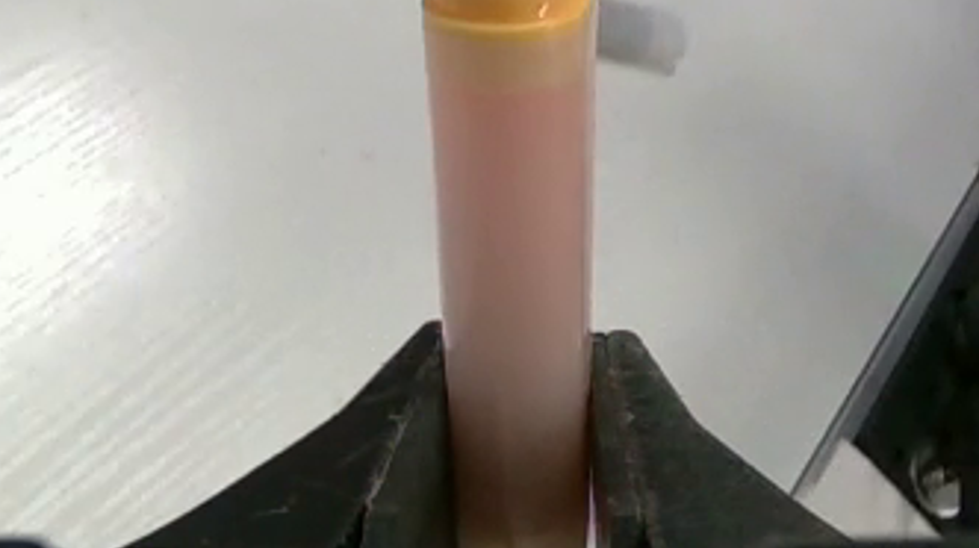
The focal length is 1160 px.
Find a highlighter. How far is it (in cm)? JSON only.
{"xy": [511, 7], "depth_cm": 9.3}
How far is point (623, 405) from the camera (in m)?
0.11
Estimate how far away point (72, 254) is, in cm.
32.4
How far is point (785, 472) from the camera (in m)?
0.43
